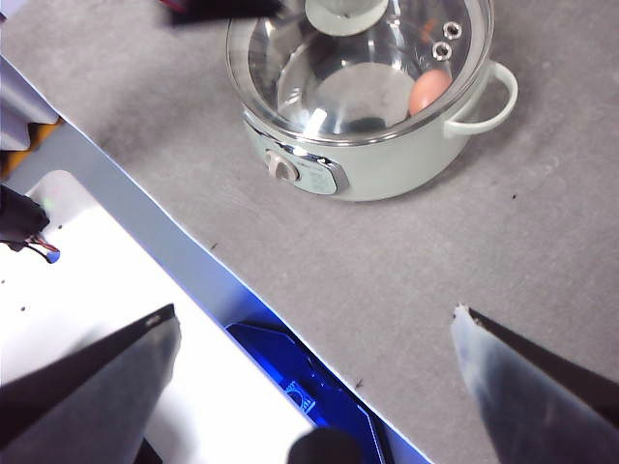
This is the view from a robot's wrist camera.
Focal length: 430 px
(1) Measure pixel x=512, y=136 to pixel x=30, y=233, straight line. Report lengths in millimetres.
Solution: Approximately 568 mm
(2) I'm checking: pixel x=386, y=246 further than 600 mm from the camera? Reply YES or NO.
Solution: NO
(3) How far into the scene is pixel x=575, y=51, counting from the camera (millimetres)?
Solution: Approximately 499 mm
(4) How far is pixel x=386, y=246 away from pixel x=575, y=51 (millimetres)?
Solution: Approximately 315 mm
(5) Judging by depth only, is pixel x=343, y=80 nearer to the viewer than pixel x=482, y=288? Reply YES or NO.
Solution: NO
